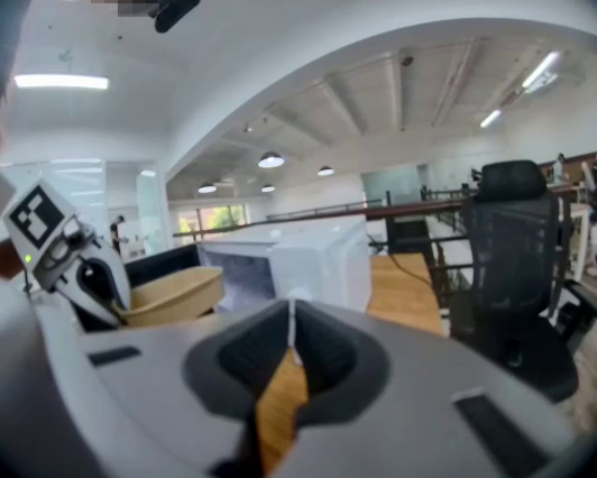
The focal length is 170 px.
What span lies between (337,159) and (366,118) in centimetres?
161.1

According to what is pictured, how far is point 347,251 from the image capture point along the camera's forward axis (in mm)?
277

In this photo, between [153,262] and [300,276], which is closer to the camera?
[300,276]

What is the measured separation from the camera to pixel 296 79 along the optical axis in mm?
1000

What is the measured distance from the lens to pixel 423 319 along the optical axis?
343 millimetres

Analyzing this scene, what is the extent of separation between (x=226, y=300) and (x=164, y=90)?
3.41 metres

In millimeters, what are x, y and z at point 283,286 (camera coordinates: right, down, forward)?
(-23, 74, 259)

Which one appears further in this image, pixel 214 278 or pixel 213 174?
pixel 213 174

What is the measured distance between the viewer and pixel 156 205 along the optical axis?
240.5 cm

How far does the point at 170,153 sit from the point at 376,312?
3502 millimetres

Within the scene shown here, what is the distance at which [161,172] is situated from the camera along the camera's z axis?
7.704 feet

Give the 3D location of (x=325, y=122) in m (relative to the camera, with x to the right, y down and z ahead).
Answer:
(0.781, -3.138, 3.971)

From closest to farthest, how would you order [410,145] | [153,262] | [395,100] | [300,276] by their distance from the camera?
[300,276] → [153,262] → [395,100] → [410,145]

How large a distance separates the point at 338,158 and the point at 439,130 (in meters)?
3.31

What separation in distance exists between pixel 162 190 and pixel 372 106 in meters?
5.04

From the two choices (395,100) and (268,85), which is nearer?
(268,85)

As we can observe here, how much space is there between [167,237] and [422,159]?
6.62m

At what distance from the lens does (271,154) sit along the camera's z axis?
3.11m

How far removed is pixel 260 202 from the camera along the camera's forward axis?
6.07m

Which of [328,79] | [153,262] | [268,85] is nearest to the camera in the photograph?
[153,262]

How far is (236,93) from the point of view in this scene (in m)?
1.25

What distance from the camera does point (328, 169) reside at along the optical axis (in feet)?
17.21

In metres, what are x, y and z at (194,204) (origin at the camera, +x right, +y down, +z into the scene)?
(-3.498, -1.101, 5.064)
